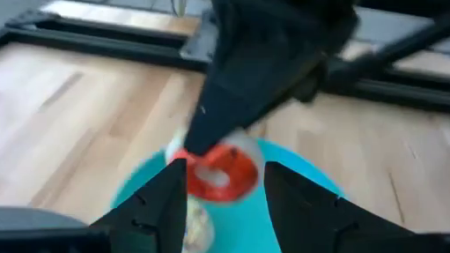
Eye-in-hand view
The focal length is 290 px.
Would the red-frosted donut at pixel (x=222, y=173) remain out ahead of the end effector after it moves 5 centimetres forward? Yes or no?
no
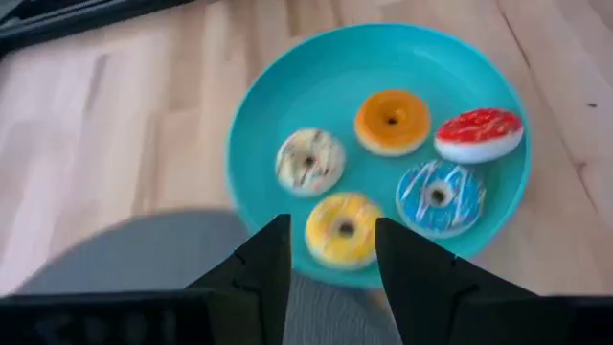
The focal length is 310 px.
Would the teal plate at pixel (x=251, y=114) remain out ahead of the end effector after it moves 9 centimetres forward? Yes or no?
yes
